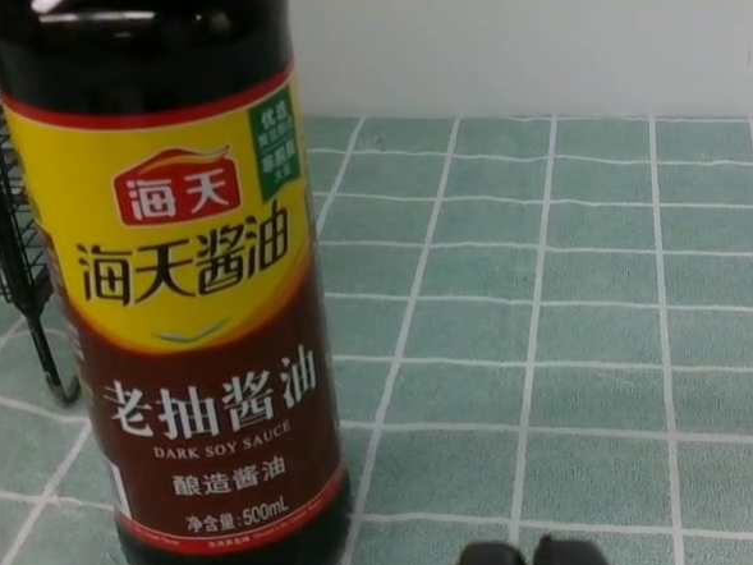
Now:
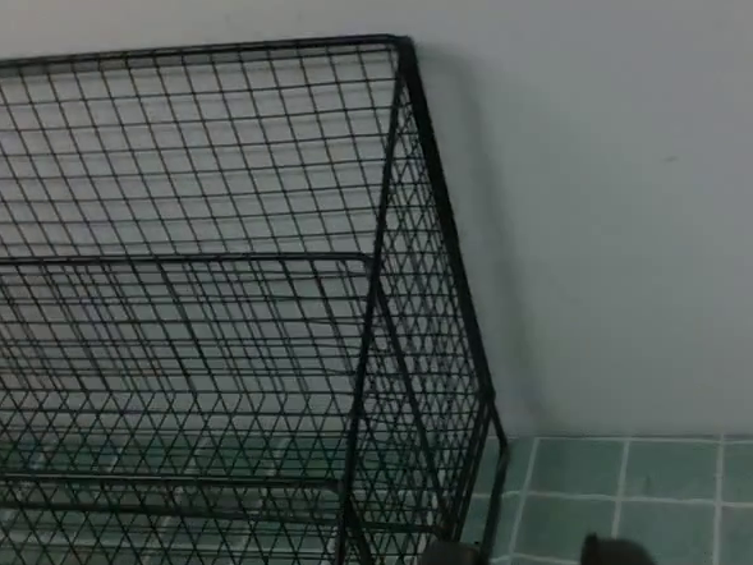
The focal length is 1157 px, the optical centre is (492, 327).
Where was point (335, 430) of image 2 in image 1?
hidden
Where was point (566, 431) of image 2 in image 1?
[302, 111]
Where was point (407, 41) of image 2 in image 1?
out of view
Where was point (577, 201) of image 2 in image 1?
out of view
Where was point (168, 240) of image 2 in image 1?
out of view
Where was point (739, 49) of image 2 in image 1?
out of view
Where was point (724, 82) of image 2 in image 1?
out of view
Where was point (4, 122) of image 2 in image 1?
out of view
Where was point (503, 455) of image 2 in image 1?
hidden
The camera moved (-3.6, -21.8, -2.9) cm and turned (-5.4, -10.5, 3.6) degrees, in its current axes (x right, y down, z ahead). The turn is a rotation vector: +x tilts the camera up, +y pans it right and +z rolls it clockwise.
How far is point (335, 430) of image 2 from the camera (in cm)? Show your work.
Same point in image 1: hidden, so can't triangulate
Depth by eye ≈ 64.0 cm
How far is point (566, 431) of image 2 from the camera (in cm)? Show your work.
Same point in image 1: (302, 111)
Lens distortion: small
Without the rotation = (302, 111) rotated by (5.4, 10.5, -3.6) degrees = (497, 5)
Parallax in y = 5 - 431 = -426 px
Pixels from centre = 5 - 327 = -322 px
Depth = (focal length · move down - pixels from centre · move ahead) / parallax = (1157 · (-21.8) - (-322) · (-2.9)) / (-426) = (-25222.6 - 933.8) / (-426) = -26156.4 / (-426) = 61.4 cm
